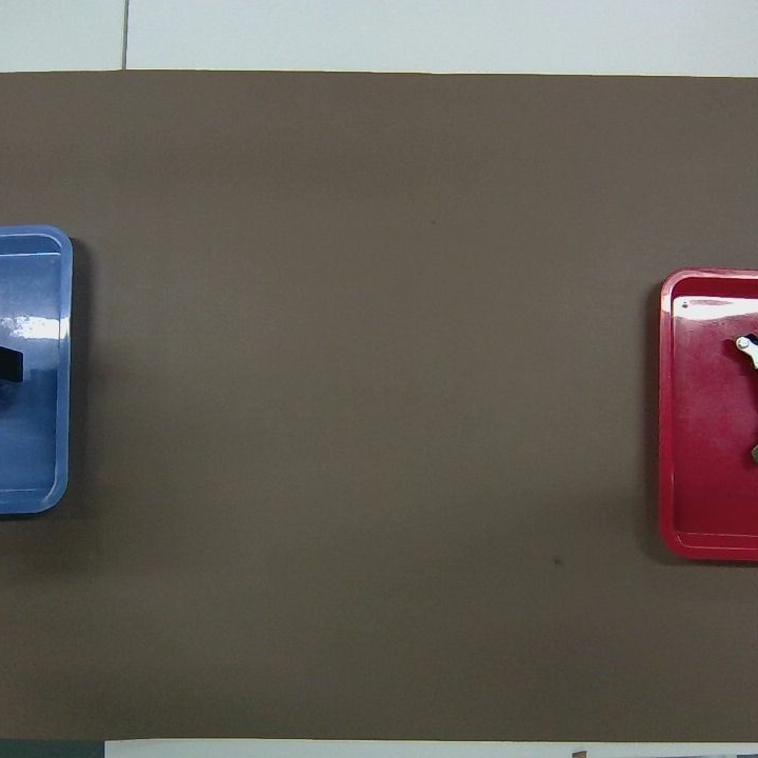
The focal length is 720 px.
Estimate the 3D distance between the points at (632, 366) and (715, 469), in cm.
15.3
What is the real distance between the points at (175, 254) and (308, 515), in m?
0.355
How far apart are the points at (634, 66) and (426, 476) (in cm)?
57.1
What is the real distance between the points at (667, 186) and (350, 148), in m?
0.393
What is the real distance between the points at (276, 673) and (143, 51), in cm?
77.2
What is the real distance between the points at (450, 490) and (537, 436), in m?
0.121
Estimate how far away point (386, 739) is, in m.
0.812
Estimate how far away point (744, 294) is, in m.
0.856
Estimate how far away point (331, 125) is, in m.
0.888
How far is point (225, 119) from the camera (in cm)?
88.8
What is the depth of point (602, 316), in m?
0.871
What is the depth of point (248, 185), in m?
0.884
